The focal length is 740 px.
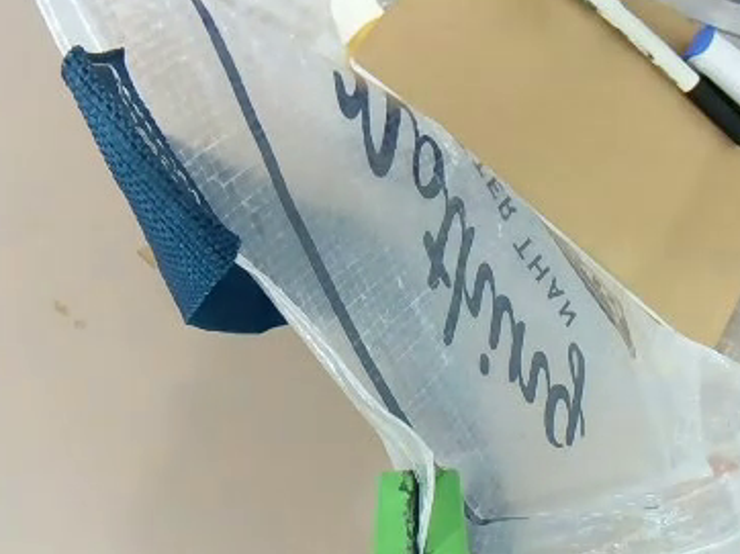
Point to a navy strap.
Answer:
(172,199)

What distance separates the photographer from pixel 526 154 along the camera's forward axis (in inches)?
6.99

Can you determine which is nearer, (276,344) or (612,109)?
(612,109)

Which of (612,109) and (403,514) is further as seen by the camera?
(612,109)

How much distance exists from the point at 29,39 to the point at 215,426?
238 mm

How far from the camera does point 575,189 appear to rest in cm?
17.8

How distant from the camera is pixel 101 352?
387 mm

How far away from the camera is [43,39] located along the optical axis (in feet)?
1.21

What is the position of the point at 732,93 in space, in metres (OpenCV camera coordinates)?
(0.091, -0.049, 0.170)

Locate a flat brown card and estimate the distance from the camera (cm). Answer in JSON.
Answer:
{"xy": [591, 129], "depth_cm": 17.7}

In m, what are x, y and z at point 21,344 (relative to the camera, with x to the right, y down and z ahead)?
(-0.200, 0.034, 0.389)

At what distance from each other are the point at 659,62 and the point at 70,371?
341 mm

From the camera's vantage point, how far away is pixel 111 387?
389 millimetres

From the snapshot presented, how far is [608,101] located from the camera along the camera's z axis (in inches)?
6.93

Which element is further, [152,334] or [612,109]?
[152,334]

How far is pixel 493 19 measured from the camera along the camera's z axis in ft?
0.58

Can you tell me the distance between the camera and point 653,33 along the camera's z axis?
16.9cm

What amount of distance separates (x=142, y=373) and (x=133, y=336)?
0.02m
